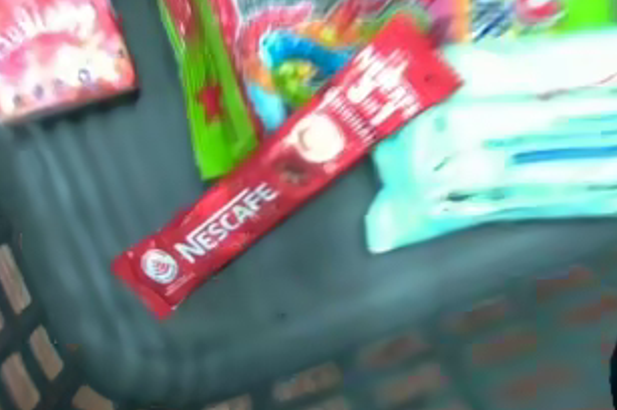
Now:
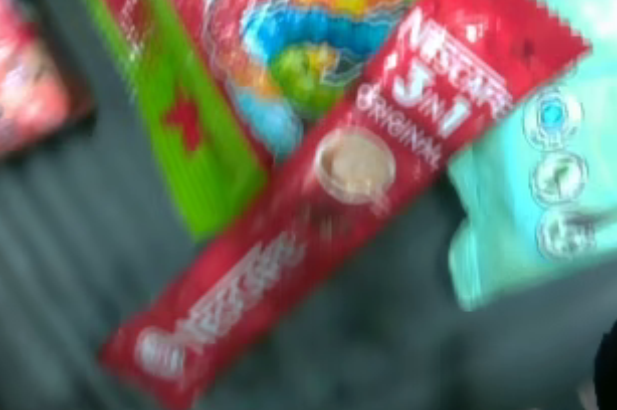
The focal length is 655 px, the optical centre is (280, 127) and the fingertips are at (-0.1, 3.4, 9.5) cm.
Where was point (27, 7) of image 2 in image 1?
[114, 11]
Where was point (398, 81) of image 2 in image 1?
[352, 88]
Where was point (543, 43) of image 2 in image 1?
[440, 77]
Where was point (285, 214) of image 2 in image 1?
[268, 167]
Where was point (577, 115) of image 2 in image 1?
[457, 127]
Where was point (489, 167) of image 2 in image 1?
[401, 153]
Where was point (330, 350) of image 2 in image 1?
[275, 281]
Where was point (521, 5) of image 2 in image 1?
[429, 53]
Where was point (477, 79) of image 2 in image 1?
[399, 94]
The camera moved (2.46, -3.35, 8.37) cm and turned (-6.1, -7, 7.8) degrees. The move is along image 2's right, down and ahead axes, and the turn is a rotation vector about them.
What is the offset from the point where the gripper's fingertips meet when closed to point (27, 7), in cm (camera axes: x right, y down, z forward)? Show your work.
In image 1: (114, 11)
Lens distortion: small
Corrected for the turn = (114, 11) rotated by (6.1, 7, -7.8) degrees = (175, -40)
Disparity in x = 175 - 27 = 148 px
Pixels from centre = 175 - 280 = -105 px
Depth = (focal length × move right - pixels from centre × move ahead) / disparity = (655 × 2.46 - (-105) × 8.37) / 148 = (1611.3 - (-878.85)) / 148 = 2490.15 / 148 = 16.8 cm
Right of the camera = (x - centre x) × depth / focal length = (27 - 280) × 16.8 / 655 = -6.5 cm
Down from the camera = (y - centre y) × depth / focal length = (7 - 127) × 16.8 / 655 = -3.1 cm
Offset = (right, down, depth) - fingertips = (-6.5, -3.1, 16.8) - (-0.1, 3.4, 9.5) = (-6.4, -6.5, 7.3) cm
Between the fingers? no
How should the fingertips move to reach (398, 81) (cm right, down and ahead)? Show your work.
In image 1: (352, 88)
Lens distortion: small
Corrected for the turn = (352, 88) rotated by (6.1, 7, -7.8) degrees = (425, 1)
Disparity in y = 1 - 81 = -80 px
Pixels from centre = 1 - 127 = -126 px
Depth = (focal length × move down - pixels from centre × move ahead) / disparity = (655 × (-3.35) - (-126) × 8.37) / (-80) = (-2194.25 - (-1054.62)) / (-80) = -1139.63 / (-80) = 14.2 cm
Right of the camera = (x - centre x) × depth / focal length = (398 - 280) × 14.2 / 655 = 2.6 cm
Down from the camera = (y - centre y) × depth / focal length = (81 - 127) × 14.2 / 655 = -1.0 cm
Offset = (right, down, depth) - fingertips = (2.6, -1.0, 14.2) - (-0.1, 3.4, 9.5) = (2.7, -4.4, 4.7) cm
Between the fingers? no
